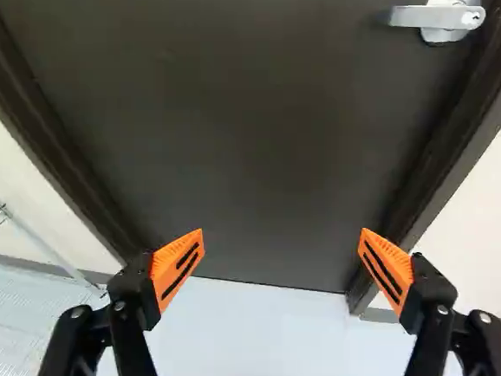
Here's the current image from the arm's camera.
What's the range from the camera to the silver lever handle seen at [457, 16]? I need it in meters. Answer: 0.276 meters
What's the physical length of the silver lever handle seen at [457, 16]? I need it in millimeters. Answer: 129 millimeters
